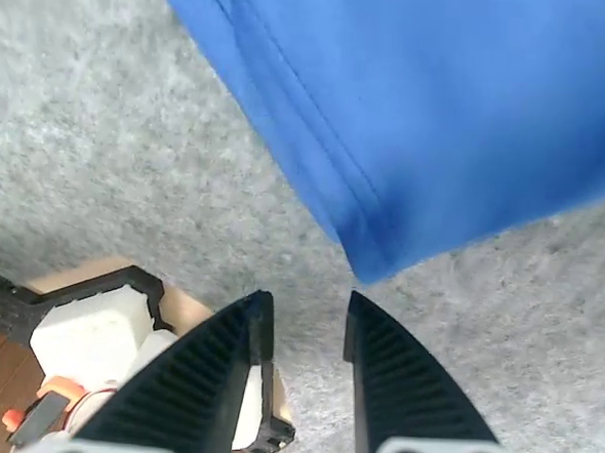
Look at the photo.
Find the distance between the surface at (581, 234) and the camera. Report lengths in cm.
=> roughly 14 centimeters
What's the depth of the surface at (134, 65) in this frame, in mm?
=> roughly 133 millimeters
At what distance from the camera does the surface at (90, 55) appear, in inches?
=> roughly 5 inches
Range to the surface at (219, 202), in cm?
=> roughly 16 centimeters
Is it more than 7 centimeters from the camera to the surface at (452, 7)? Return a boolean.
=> true
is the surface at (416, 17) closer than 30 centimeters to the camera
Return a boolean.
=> true
